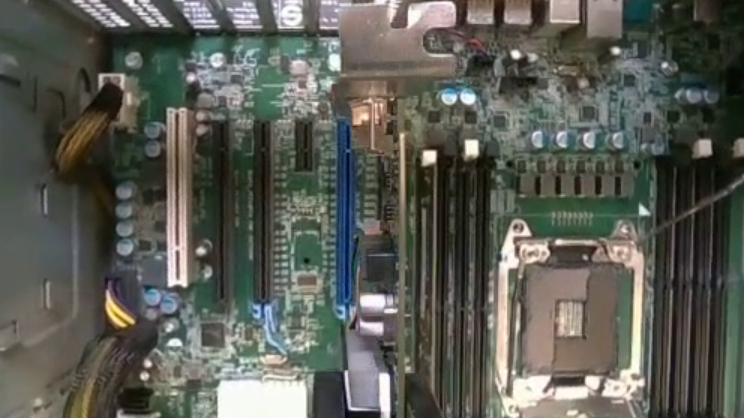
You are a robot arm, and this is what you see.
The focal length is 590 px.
Give me the depth of the motherboard at (x=558, y=149). In meters, please. Round it. 0.30 m
narrower than 0.04 m, the CPU socket at (x=569, y=298)? No
Please tell me the depth of the CPU socket at (x=569, y=298) as seen from the camera. In meters, please. Round it. 0.30 m
